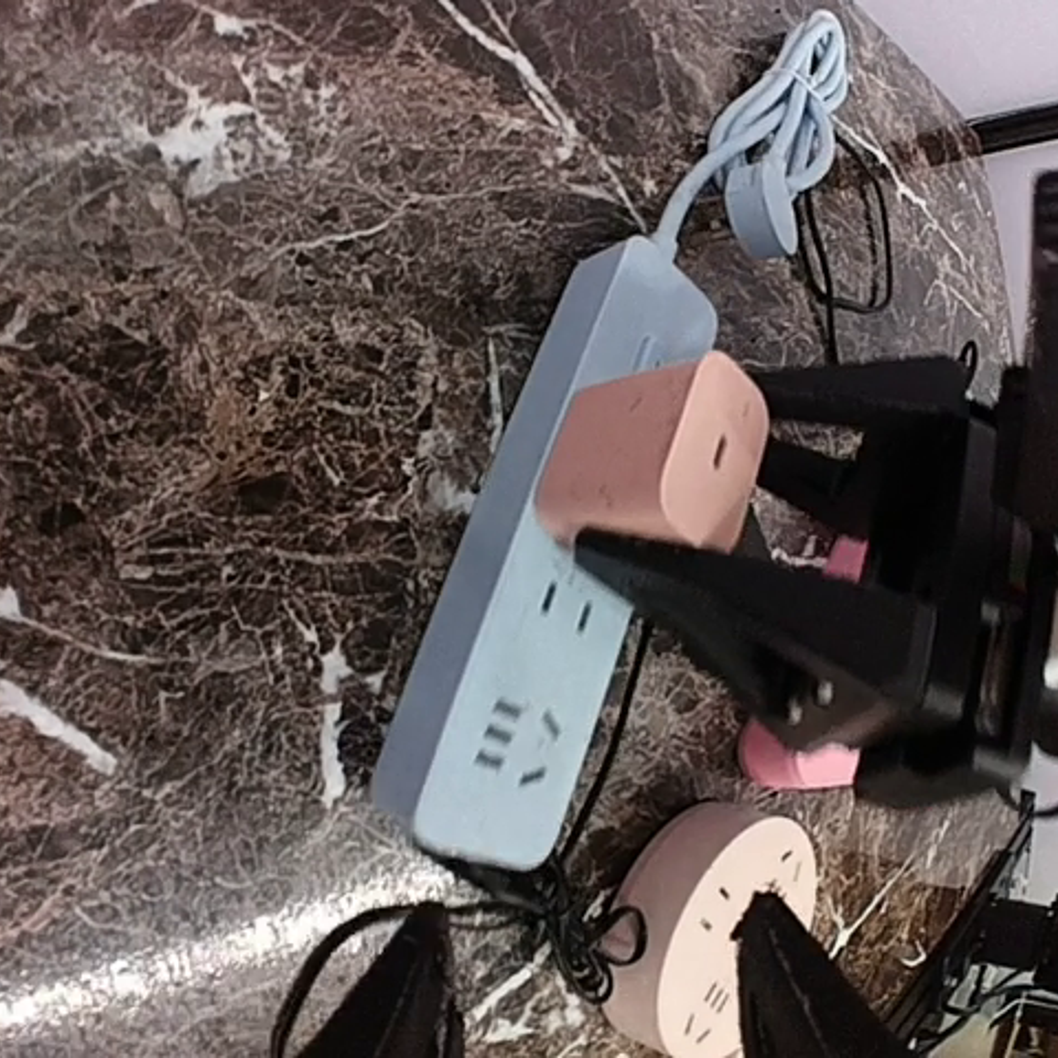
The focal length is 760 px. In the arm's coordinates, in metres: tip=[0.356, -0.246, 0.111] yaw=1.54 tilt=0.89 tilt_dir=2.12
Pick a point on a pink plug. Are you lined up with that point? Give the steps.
Pink plug: pixel (770, 772)
Spot straight below the gripper: (292, 775)
Gap right in the image ≈ 0.177 m
Gap up in the image ≈ -0.036 m
Image right, in the arm's axes = (cos(yaw), sin(yaw)) = (cos(1.54), sin(1.54)) = (0.031, 1.000)
Image up, in the arm's axes = (-sin(yaw), cos(yaw)) = (-1.000, 0.031)
Move = gap right * image right + gap up * image up = 0.177 * (0.031, 1.000) + (-0.036) * (-1.000, 0.031) = (0.041, 0.176) m
Target = tip + move = (0.356, -0.246) + (0.041, 0.176) = (0.397, -0.070) m
Distance to move = sqrt(0.041^2 + 0.176^2) = 0.181 m
Lined up (within 0.02 m)? 0.181 >= 0.02, so no
